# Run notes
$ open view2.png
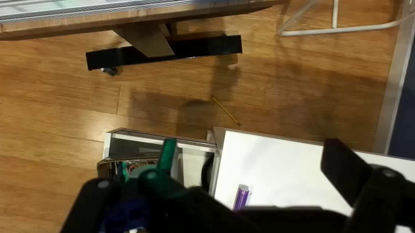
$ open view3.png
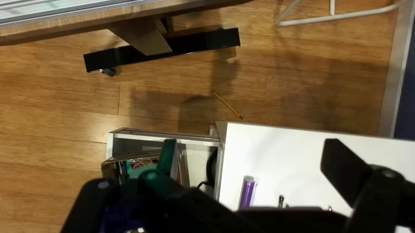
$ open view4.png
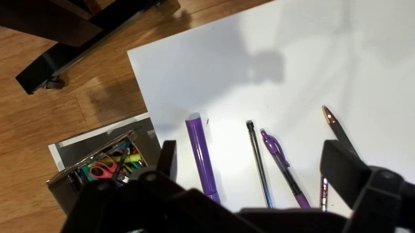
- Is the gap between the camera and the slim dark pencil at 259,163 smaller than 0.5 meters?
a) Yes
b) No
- a
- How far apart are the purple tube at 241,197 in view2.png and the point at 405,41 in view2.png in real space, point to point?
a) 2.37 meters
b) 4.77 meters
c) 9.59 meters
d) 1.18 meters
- d
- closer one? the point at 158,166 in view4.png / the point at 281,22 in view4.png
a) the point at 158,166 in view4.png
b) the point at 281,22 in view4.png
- a
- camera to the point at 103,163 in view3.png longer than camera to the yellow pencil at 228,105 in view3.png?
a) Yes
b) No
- b
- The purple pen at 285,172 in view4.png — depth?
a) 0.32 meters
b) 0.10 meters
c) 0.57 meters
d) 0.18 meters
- a
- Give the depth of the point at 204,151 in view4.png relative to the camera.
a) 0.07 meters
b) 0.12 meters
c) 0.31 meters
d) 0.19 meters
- c
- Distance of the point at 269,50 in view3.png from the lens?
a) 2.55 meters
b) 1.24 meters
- b
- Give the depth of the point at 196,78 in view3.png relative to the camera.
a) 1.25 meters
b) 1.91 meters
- a
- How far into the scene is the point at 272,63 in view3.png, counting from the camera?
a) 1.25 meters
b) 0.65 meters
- a
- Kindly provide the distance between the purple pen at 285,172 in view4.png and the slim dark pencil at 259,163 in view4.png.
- 0.03 meters
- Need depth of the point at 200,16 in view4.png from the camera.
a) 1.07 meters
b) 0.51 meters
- a
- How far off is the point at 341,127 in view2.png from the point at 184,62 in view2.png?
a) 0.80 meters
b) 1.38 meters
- a
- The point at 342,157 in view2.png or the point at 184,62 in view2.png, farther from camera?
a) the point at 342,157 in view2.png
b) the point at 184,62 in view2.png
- b
